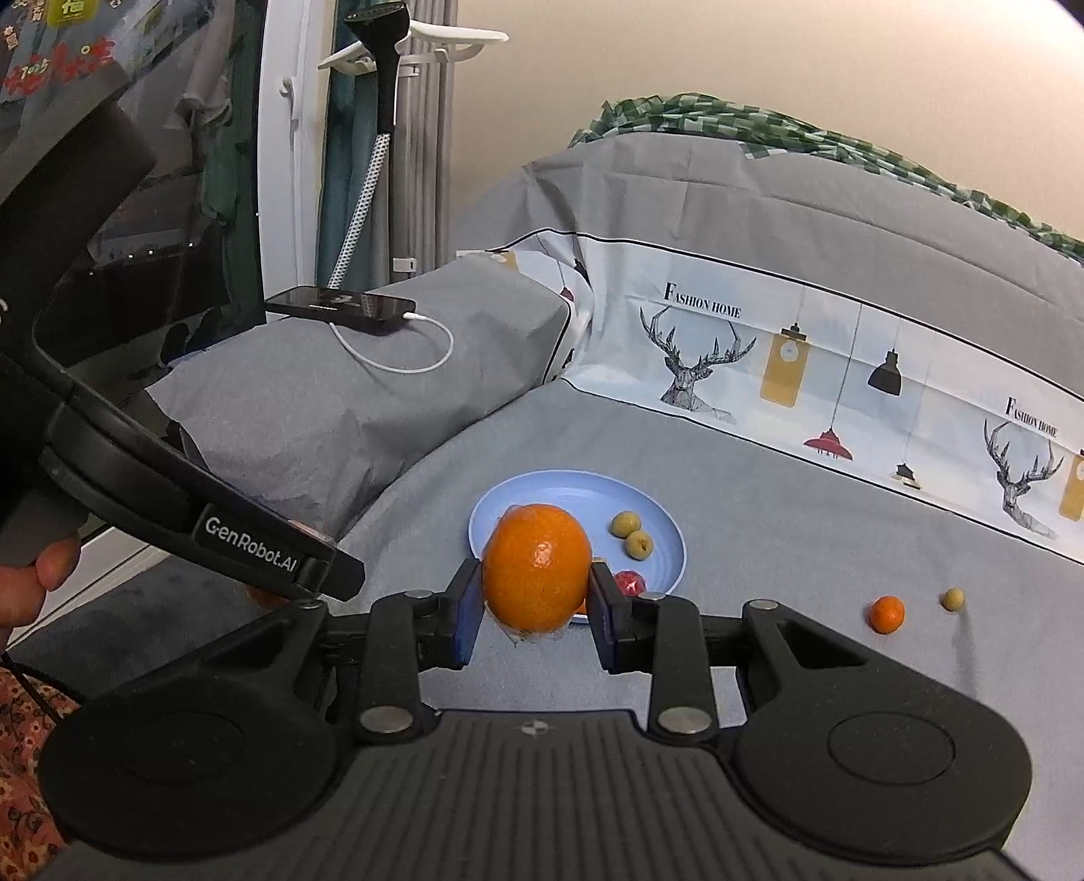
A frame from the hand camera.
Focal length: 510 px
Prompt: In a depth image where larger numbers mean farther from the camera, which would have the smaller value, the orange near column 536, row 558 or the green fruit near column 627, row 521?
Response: the orange

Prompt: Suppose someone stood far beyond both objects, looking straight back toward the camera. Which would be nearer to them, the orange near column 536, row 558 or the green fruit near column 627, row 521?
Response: the green fruit

